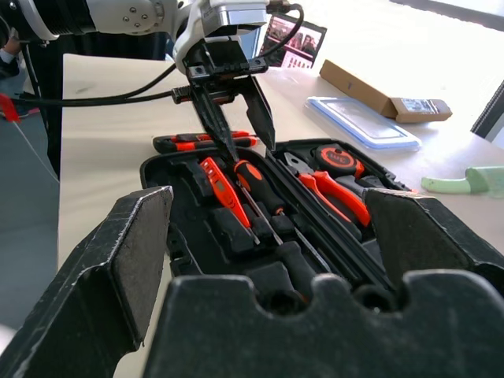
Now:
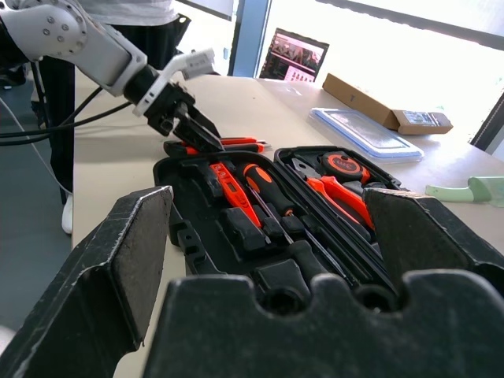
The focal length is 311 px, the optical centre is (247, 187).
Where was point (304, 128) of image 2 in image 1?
[299, 119]
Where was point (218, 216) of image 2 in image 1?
[207, 217]
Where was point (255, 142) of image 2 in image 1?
[247, 135]
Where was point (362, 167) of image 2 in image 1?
[356, 160]
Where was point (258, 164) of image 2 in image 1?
[249, 160]
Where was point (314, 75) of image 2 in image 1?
[312, 60]
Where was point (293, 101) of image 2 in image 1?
[288, 90]
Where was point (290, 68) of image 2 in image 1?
[288, 53]
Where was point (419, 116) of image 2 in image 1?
[418, 103]
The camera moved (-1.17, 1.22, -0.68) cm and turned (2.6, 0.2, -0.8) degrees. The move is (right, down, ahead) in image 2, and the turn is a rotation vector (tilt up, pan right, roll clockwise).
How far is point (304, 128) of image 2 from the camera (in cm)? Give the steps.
In image 1: (299, 119)
Lens distortion: small
Without the rotation = (299, 119) rotated by (-2.6, -0.2, 0.8) degrees = (298, 134)
Shift in x = 298 - 304 = -6 px, too small to triangulate
Estimated depth ~ 58.1 cm
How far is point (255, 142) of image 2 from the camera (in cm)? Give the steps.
In image 1: (247, 135)
Lens distortion: small
Without the rotation = (247, 135) rotated by (-2.6, -0.2, 0.8) degrees = (247, 149)
Shift in x = 247 - 255 = -8 px, too small to triangulate
Estimated depth ~ 44.8 cm
